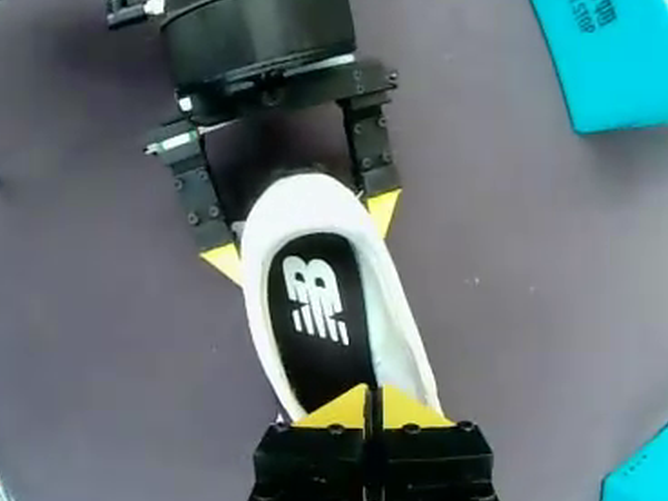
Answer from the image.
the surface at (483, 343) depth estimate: 281mm
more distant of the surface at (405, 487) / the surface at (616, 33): The surface at (616, 33)
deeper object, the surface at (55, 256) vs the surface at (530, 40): The surface at (530, 40)
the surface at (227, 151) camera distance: 248mm
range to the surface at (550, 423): 298mm
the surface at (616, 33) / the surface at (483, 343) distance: 274mm
